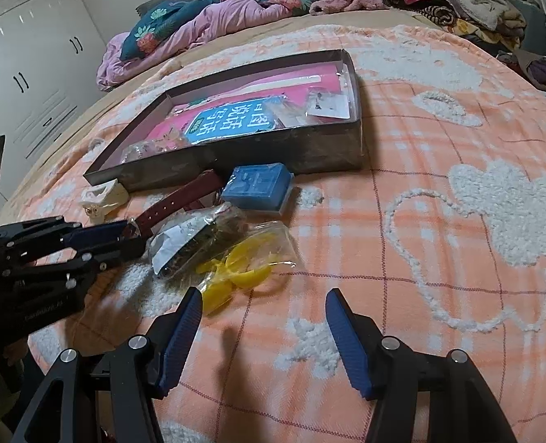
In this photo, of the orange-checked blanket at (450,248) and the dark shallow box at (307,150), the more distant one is the dark shallow box.
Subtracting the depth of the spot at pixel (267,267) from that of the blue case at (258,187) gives 2.2 cm.
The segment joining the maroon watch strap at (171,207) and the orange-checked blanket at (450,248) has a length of 18.5 cm.
